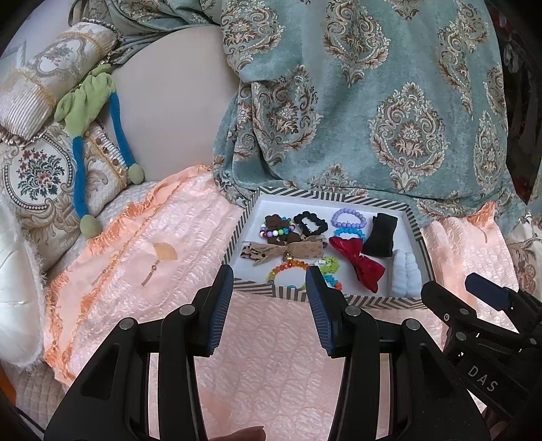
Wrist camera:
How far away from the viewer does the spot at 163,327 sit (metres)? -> about 0.064 metres
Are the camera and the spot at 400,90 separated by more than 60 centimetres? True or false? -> false
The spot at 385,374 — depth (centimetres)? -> about 17.6 centimetres
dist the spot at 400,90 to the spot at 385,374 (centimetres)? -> about 54.8 centimetres
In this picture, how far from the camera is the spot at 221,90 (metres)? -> about 0.463 metres
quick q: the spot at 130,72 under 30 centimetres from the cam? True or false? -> false
